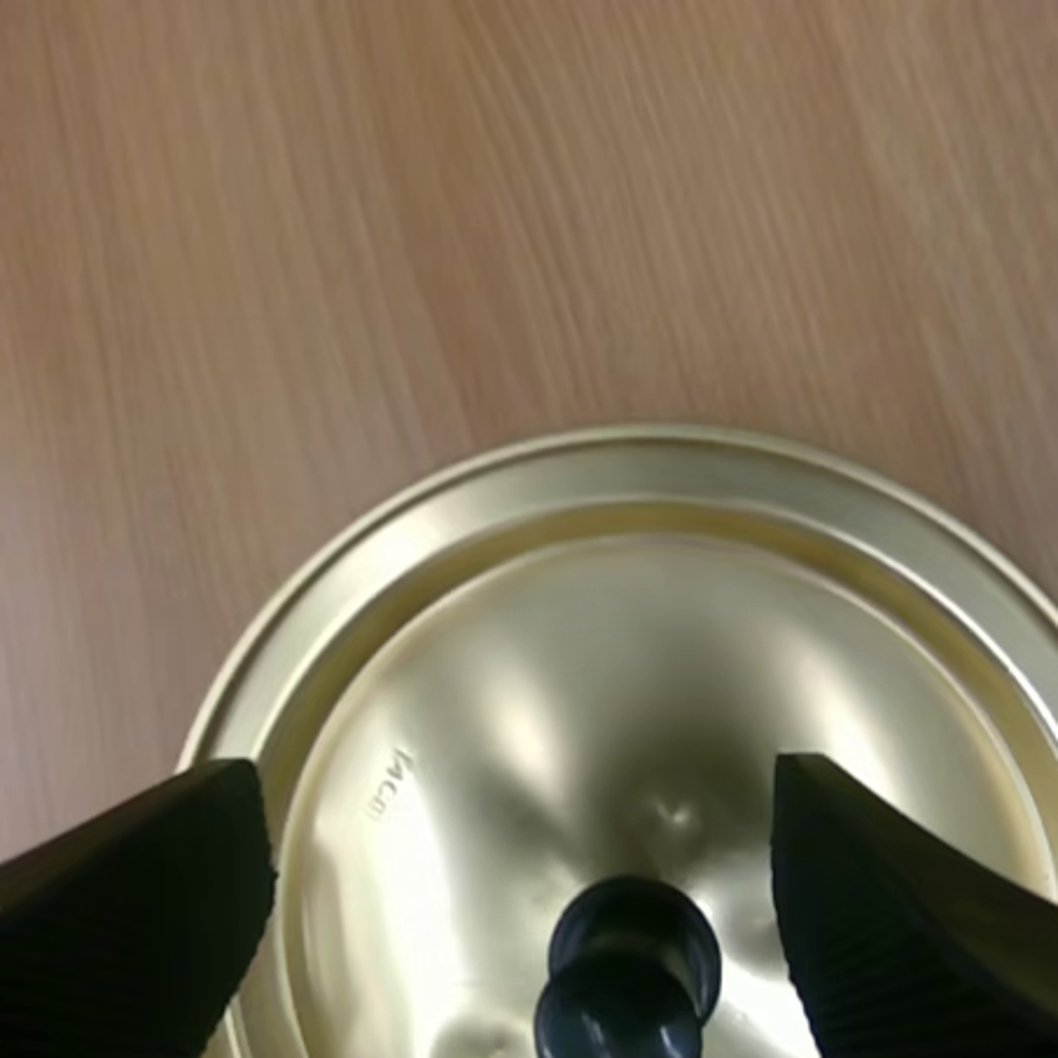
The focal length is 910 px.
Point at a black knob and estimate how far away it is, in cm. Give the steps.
Position in the image: (629, 998)
Endpoints: (549, 983), (709, 1017)
Size in pixels = √((709 - 549)² + (1017 - 983)²) = 164 px
Physical size ≈ 2.4 cm
Depth = focal length × physical size / size in pixels = 910 × 2.4 / 164 = 13.3 cm
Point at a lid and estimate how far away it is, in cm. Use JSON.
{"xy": [531, 690], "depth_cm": 16.4}
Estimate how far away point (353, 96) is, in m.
0.241
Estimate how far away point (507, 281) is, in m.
0.232
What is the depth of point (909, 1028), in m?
0.075
